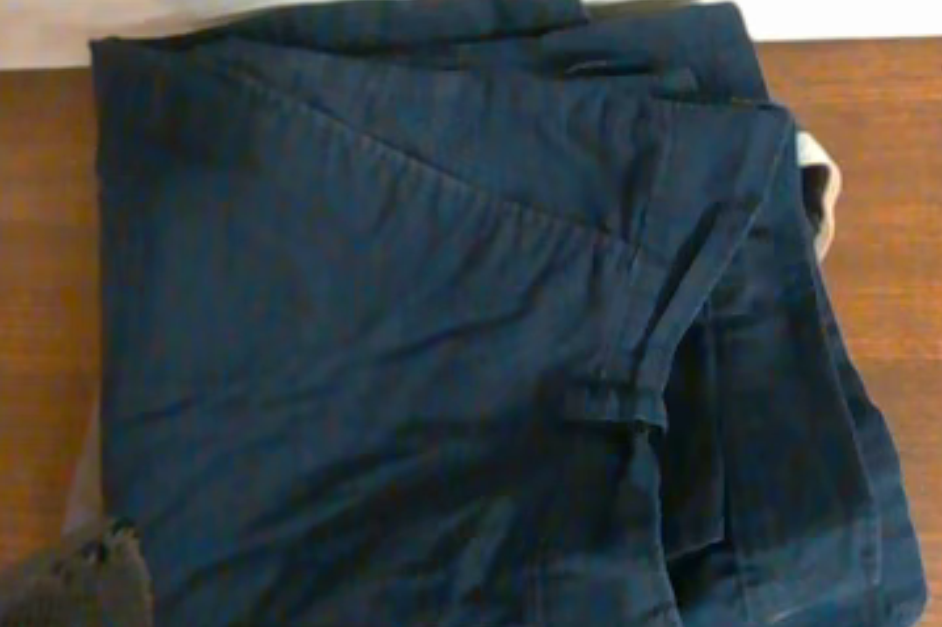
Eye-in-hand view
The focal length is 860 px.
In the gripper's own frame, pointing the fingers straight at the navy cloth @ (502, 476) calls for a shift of 2.1 centimeters left and 11.6 centimeters down.
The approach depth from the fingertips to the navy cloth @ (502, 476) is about 15.0 centimeters.
